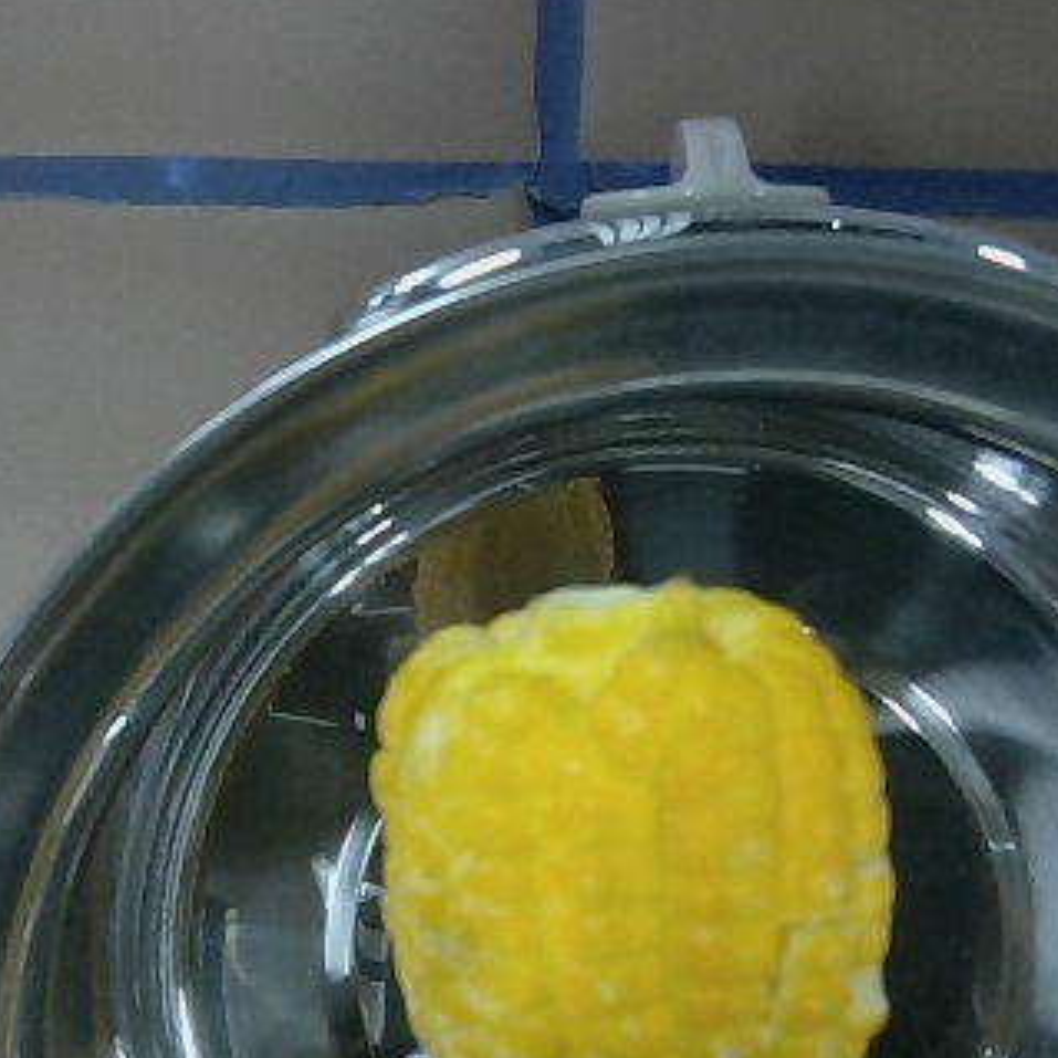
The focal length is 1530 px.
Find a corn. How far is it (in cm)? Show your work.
Pixel: (631, 784)
Endpoints: (419, 1037), (880, 989)
Size in the image = sqrt((880 - 419)^2 + (1037 - 989)^2) = 463 px
Real size ≈ 4.7 cm
Depth = focal length * real size / size in the image = 1530 * 4.7 / 463 = 15.5 cm
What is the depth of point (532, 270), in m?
0.19
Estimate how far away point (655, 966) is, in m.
0.15
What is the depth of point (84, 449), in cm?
31.6
